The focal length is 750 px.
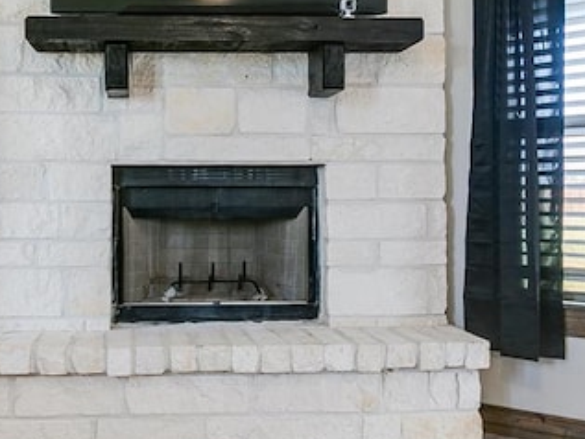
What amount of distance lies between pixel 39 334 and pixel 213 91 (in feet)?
3.98

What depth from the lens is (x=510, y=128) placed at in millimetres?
3144

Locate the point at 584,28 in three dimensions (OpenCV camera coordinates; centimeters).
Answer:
(112, -75, 309)

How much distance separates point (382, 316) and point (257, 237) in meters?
0.63

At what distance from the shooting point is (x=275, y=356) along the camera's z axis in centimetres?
282

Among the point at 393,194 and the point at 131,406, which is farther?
the point at 393,194

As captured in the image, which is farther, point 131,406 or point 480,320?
point 480,320

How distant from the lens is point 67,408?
272 cm

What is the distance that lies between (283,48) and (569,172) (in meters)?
1.22

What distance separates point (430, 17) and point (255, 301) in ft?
4.66

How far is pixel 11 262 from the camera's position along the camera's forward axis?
2.93 meters

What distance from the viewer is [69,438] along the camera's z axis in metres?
2.72

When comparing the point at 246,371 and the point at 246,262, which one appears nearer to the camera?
the point at 246,371

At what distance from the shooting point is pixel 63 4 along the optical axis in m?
2.84

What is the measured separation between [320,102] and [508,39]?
2.56 ft

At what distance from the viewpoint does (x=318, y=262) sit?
329 centimetres

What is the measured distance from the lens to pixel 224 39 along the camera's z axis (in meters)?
2.83

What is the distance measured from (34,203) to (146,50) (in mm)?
778

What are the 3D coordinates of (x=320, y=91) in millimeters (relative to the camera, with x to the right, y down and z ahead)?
(107, -522, 3068)

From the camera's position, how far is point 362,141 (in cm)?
323

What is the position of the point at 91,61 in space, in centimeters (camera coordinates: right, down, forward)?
(-83, -65, 299)
